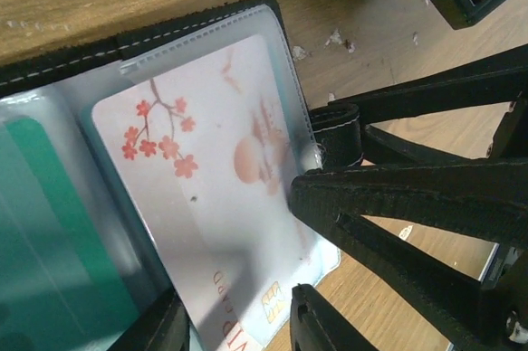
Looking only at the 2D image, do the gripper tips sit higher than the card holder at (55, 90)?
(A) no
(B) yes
A
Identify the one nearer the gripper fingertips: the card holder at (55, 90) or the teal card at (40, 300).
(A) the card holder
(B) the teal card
B
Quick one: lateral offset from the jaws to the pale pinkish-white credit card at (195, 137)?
0.4in left
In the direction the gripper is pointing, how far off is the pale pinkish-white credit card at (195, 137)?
0.3in
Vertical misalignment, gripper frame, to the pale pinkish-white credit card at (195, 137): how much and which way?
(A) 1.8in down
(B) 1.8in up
B
